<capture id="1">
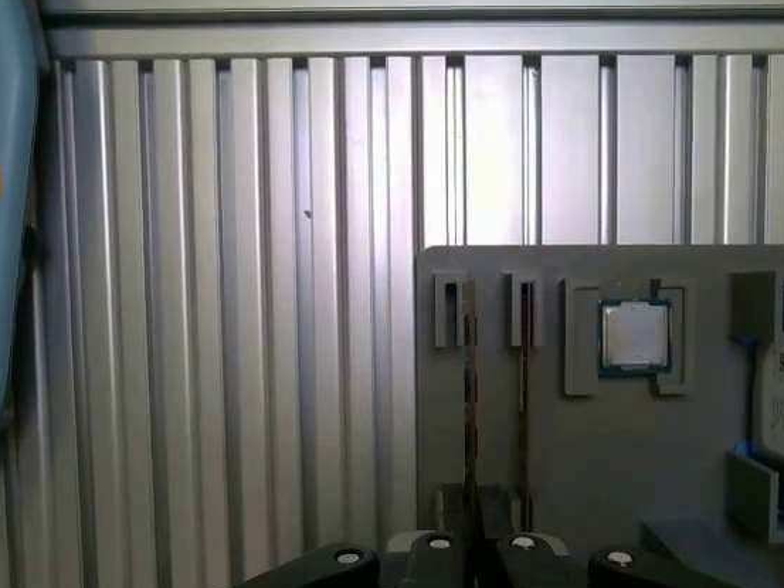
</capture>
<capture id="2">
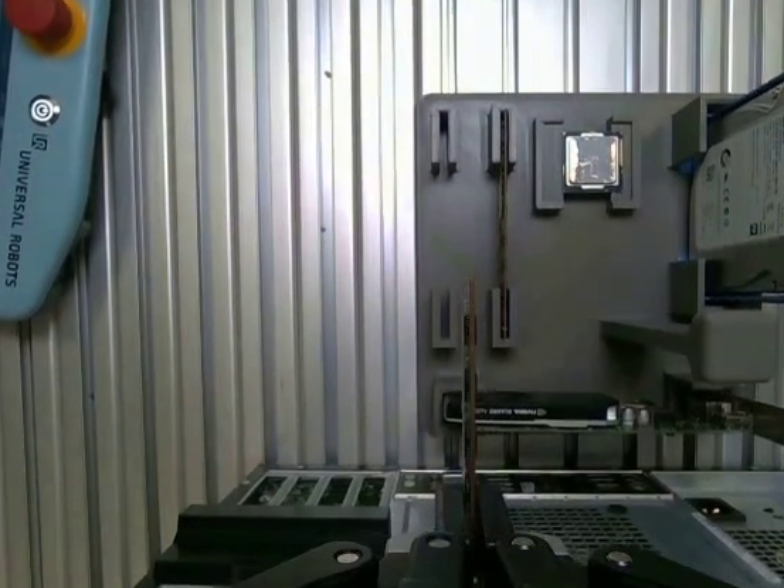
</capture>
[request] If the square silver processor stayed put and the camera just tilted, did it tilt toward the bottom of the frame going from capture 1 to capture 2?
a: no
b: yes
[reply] b
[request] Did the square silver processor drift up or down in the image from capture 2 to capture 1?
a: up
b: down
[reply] b
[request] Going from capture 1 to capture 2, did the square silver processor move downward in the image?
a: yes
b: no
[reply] b
